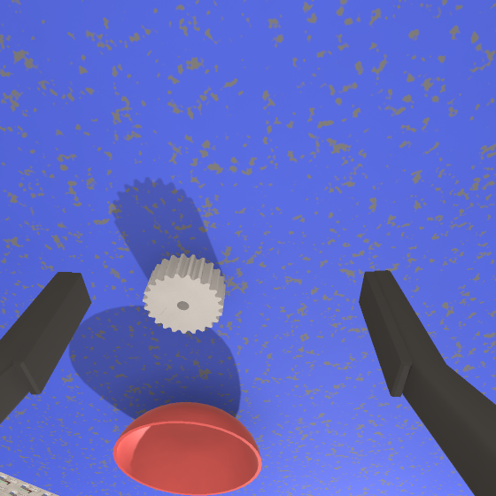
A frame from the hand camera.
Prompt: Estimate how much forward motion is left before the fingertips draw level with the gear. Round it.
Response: 0.10 meters ahead.

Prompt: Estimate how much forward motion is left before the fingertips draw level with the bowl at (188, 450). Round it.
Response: 0.11 meters ahead.

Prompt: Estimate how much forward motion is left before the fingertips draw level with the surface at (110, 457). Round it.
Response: 0.12 meters ahead.

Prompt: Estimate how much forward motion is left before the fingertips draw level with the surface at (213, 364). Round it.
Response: 0.12 meters ahead.

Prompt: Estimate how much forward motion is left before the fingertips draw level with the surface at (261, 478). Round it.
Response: 0.12 meters ahead.

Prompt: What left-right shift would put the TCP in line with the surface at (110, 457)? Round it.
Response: From here, 0.15 meters to the left.

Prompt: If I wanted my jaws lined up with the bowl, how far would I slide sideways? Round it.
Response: Probably 0.06 meters to the left.

